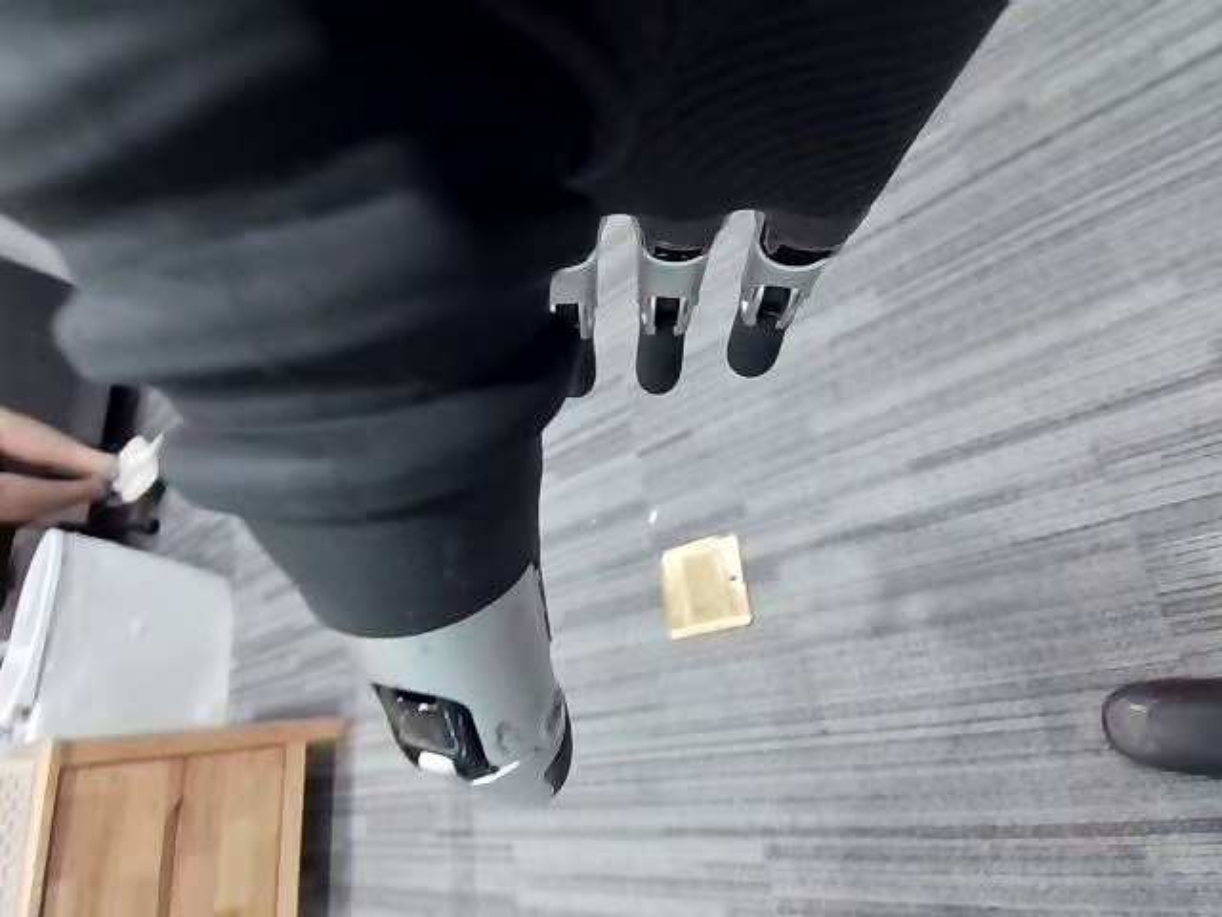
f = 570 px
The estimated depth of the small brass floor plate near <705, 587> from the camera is 72.4 centimetres.
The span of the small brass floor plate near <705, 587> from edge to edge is 11.3 centimetres.
